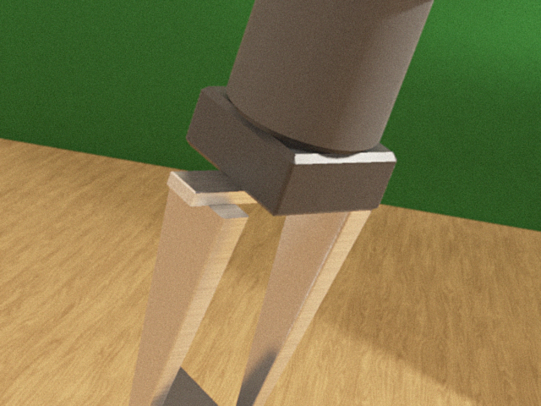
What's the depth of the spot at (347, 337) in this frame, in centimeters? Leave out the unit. 221
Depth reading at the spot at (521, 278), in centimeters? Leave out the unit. 282
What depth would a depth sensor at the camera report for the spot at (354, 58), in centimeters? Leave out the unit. 50
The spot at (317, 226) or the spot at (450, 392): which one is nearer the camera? spot at (317, 226)
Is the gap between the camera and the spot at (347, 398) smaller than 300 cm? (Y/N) Y.
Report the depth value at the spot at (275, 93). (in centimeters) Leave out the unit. 51
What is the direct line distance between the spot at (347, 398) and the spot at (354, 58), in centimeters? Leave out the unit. 145
